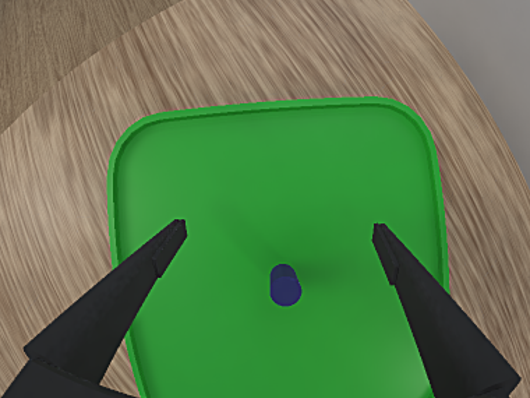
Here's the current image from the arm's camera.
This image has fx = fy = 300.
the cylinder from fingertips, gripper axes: 0.3 centimeters to the right; 3.7 centimeters down; 0.0 centimeters forward.
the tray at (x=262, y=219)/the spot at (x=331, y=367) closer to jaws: The tray.
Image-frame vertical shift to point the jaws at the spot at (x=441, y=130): Up.
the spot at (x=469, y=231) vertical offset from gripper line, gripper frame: 4.5 centimeters down.
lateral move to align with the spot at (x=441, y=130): 13.8 centimeters to the right.
